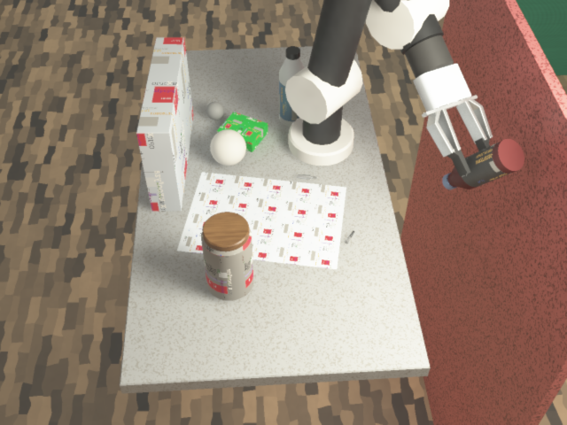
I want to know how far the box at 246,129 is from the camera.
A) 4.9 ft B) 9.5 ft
A
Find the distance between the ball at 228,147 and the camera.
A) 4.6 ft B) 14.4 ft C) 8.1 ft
A
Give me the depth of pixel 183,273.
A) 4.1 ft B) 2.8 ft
A
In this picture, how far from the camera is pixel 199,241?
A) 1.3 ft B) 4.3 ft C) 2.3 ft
B
